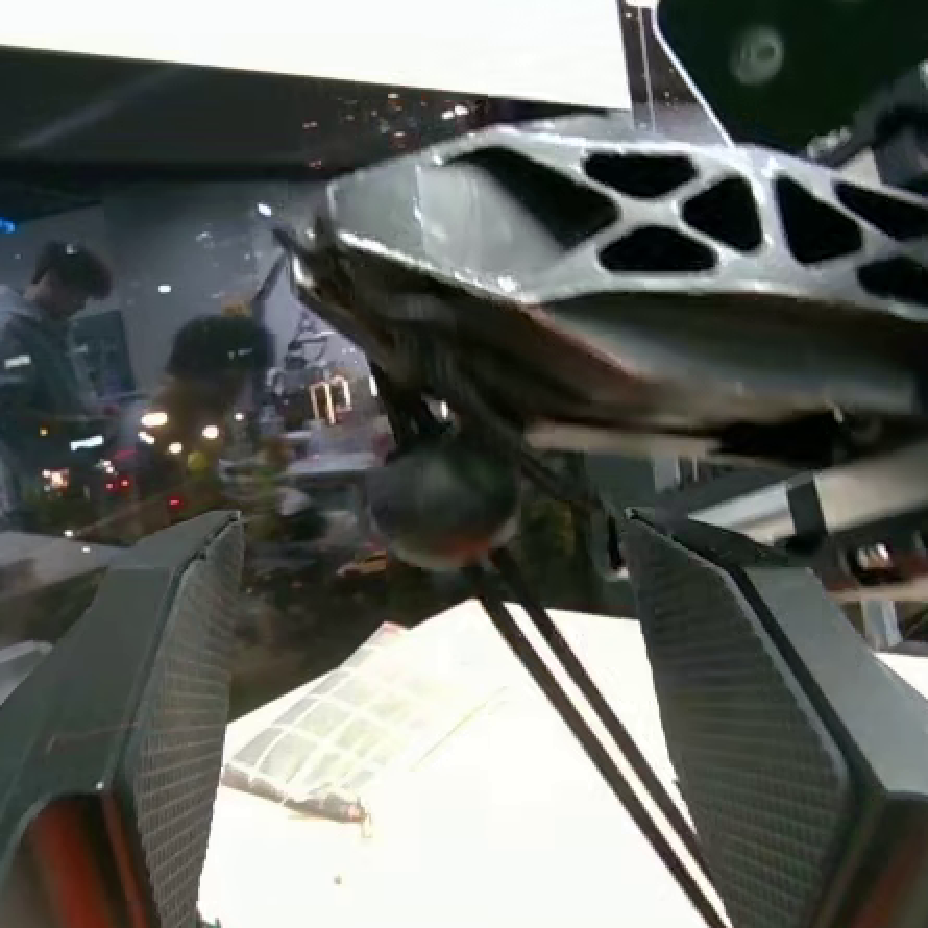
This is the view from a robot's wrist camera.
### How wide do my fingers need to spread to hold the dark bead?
1.7 cm.

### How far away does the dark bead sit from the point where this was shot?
9.4 cm.

